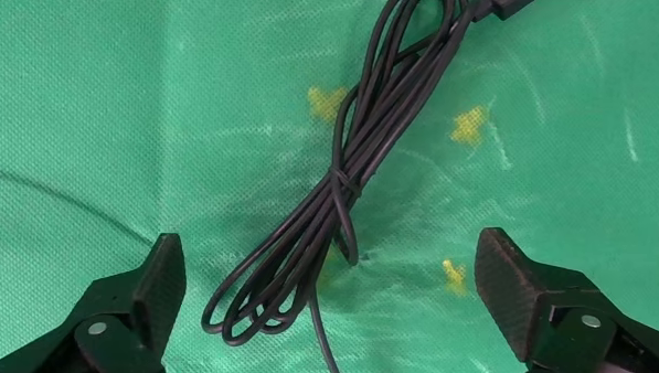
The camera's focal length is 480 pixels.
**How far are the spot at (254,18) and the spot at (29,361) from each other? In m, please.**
0.127 metres

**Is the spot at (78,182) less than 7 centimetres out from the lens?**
No

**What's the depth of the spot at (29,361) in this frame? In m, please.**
0.088 metres

